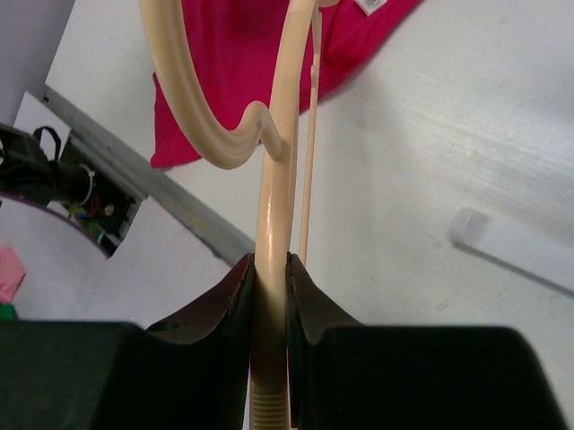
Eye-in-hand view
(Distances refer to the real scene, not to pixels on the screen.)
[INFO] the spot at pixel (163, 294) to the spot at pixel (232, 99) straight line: 26.9 centimeters
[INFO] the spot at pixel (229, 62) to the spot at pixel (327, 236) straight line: 25.9 centimeters
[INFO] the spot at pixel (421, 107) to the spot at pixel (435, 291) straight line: 17.0 centimeters
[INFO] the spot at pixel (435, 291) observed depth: 31.1 centimeters
